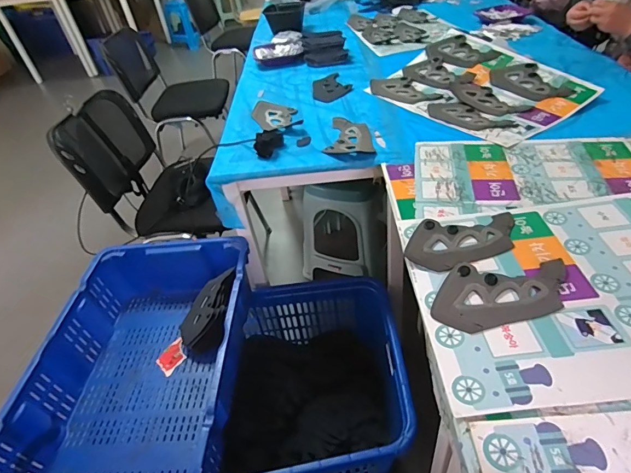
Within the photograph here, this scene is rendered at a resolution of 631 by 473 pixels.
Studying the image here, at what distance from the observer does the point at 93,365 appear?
1.05m

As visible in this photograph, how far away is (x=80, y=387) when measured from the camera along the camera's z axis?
3.263 ft

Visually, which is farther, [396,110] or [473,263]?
[396,110]

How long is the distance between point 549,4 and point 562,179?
1.72 metres

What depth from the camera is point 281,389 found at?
1.14 m

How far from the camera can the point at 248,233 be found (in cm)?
112.6

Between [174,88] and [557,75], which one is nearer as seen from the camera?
[557,75]

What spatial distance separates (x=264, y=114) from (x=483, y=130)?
62.8 centimetres

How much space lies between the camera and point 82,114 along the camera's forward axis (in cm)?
145.2

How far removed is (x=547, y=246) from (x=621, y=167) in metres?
0.33

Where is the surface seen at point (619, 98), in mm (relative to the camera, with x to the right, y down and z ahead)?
(841, -380, 1092)

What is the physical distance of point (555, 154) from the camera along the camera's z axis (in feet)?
2.94

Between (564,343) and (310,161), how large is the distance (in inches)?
26.37

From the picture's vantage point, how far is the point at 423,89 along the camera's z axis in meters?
1.25

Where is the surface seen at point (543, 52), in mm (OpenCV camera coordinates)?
(809, -652, 1418)

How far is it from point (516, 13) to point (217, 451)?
1978 mm

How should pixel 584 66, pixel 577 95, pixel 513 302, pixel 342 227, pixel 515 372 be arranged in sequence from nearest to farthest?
pixel 515 372
pixel 513 302
pixel 577 95
pixel 584 66
pixel 342 227

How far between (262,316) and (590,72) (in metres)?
1.29

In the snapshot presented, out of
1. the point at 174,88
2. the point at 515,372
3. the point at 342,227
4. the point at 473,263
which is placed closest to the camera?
the point at 515,372

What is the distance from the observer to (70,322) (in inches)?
39.13

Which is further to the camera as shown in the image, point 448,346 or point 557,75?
point 557,75

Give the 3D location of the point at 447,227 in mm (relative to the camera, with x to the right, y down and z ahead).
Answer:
(245, -15, 731)

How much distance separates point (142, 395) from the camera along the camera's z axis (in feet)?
3.19
